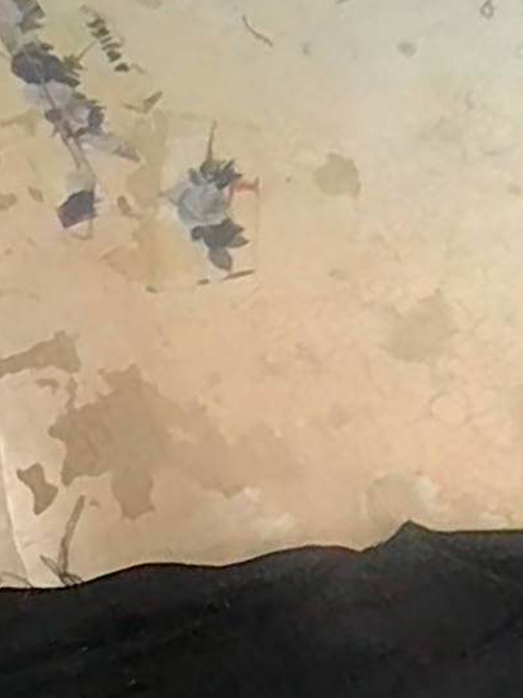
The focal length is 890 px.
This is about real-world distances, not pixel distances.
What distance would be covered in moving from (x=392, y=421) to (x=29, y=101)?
0.747 feet

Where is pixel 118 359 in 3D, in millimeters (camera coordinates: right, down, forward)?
(-57, 4, 347)

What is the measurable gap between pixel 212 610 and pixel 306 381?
10.9 cm

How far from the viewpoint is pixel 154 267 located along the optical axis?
374 millimetres

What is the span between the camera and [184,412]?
339 millimetres

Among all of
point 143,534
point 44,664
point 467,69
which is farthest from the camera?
point 467,69

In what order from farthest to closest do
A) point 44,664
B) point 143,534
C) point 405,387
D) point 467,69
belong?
point 467,69
point 405,387
point 143,534
point 44,664

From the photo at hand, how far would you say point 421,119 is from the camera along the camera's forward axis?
0.44m

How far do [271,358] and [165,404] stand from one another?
4.7 cm

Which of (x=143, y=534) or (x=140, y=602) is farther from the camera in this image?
(x=143, y=534)

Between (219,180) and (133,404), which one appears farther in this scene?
(219,180)

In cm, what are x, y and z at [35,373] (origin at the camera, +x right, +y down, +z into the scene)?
(-8.8, 1.0, 33.8)

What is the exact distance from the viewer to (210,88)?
1.435ft

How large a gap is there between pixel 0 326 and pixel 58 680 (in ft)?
0.48

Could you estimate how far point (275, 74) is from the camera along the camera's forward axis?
449mm

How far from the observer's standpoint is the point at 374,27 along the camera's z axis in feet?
1.57

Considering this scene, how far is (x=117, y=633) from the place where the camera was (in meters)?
0.27

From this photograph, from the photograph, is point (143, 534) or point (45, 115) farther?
point (45, 115)

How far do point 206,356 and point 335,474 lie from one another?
0.07 meters

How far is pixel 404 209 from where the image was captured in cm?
41.0

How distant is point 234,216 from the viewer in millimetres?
393

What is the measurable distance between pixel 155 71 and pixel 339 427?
0.21 meters

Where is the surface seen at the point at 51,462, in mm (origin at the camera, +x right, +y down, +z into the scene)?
(-77, 41, 319)
